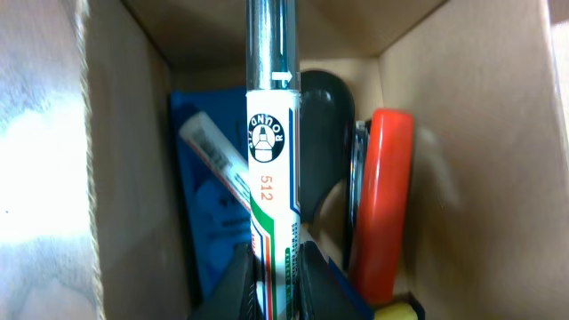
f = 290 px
Distance of the orange-red marker at pixel x=382, y=196 from the lens?
About 14.7 cm
How far does the white marker at pixel x=271, y=186 lie from the point of view of this shot?
About 7.5 cm
Compute the depth of pixel x=558, y=227 in camera coordinates.
About 9.2 cm
does the camera sit more than 21 cm from pixel x=174, y=124
Return a boolean.
False
What's the z-distance of pixel x=446, y=79 from the camera?
About 13.3 cm
